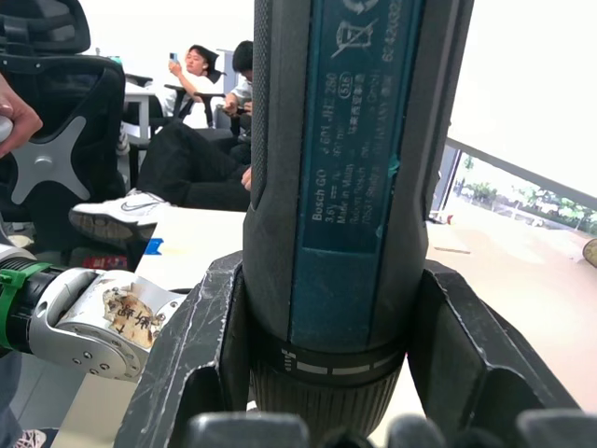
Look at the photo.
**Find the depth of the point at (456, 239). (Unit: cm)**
It's about 59.7 cm away.

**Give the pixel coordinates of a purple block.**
I don't see a purple block.

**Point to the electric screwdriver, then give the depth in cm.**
(346, 177), 5.9 cm

